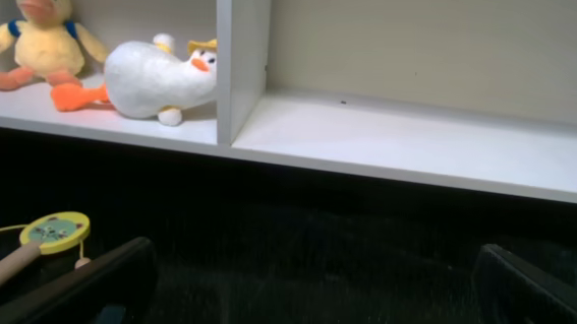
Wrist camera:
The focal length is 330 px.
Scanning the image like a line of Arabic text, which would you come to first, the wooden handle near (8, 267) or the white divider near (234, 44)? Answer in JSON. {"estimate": "the white divider"}
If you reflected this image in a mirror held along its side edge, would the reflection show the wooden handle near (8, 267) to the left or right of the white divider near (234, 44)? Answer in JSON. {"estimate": "right"}
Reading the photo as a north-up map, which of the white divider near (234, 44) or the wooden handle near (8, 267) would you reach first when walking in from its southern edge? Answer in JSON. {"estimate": "the wooden handle"}
